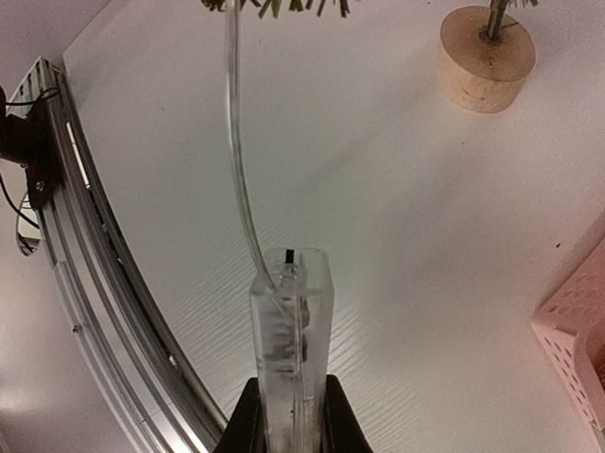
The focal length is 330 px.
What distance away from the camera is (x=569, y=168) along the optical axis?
190 mm

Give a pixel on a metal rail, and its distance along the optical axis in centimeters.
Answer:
(85, 236), 30.9 centimeters

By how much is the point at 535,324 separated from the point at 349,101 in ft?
0.724

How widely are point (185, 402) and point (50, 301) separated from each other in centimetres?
23.0

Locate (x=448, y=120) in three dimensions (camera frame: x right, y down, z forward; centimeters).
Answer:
(11.9, -8.3, 22.5)

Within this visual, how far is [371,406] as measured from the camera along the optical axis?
0.211 m

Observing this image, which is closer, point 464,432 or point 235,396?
point 464,432

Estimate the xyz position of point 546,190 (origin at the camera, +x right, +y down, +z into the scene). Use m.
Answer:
(0.190, -0.028, 0.195)

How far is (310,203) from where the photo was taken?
24.8 cm

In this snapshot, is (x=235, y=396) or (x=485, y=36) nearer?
(x=485, y=36)

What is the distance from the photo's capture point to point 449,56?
0.184 m

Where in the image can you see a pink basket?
(577, 330)

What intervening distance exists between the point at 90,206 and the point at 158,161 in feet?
0.357

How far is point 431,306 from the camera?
0.692ft

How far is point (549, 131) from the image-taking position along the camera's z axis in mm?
198

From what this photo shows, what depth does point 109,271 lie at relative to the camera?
0.969 ft

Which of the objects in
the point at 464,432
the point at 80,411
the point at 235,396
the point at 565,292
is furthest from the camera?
the point at 80,411

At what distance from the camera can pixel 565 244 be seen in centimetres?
18.5

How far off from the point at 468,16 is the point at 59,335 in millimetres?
524
